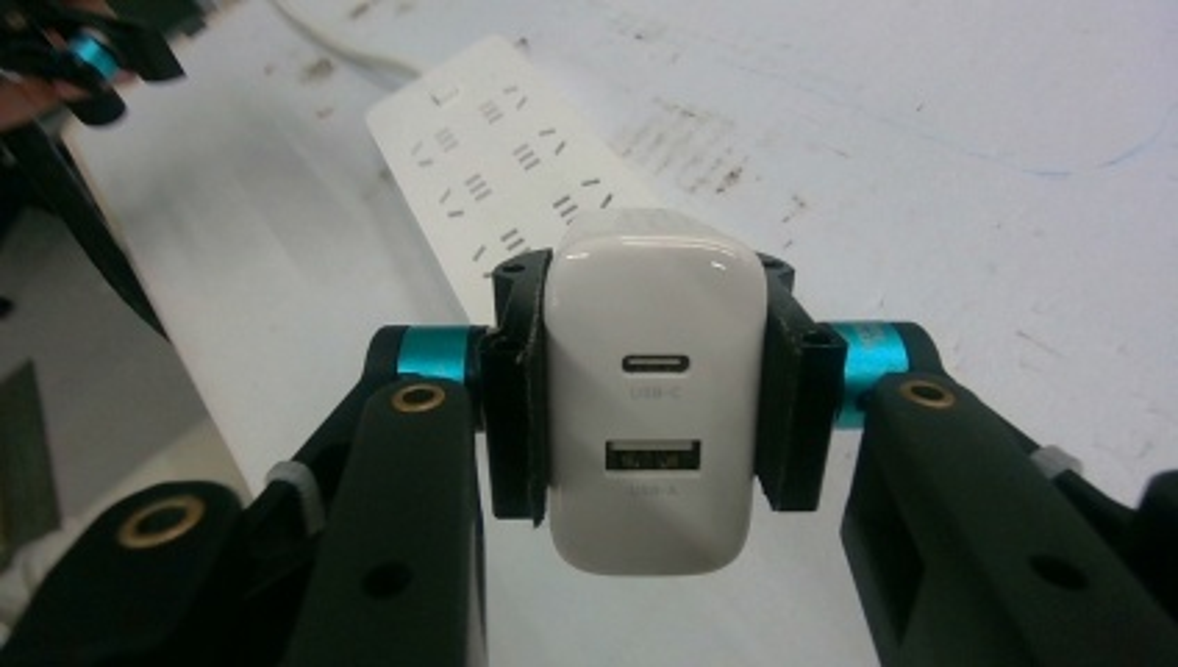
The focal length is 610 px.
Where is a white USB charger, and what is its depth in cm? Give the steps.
Location: (648, 404)
Edge pixels: (551, 391), (757, 391)
Size in pixels = 757 - 551 = 206 px
Real size ≈ 3.2 cm
Distance from the camera = focal length × real size / size in pixels = 610 × 3.2 / 206 = 9.5 cm
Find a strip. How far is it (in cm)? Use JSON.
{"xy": [501, 154], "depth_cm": 27.2}
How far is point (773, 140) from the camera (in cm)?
27.0
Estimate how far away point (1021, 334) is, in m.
0.20
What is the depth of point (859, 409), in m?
0.09
